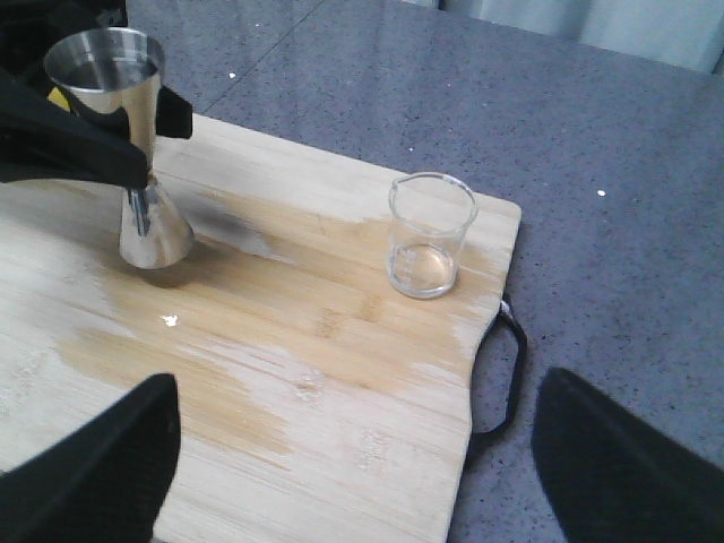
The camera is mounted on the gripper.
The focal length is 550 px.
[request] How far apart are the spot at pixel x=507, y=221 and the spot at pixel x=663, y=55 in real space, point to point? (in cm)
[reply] roughly 35.0 centimeters
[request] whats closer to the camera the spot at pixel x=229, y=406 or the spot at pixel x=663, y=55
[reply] the spot at pixel x=229, y=406
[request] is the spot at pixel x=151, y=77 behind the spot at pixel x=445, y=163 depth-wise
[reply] no
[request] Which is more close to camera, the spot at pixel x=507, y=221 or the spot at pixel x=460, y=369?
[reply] the spot at pixel x=460, y=369
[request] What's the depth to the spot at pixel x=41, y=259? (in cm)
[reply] roughly 33.1 centimeters
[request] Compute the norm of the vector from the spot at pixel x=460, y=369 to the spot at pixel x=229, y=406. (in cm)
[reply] roughly 12.3 centimeters
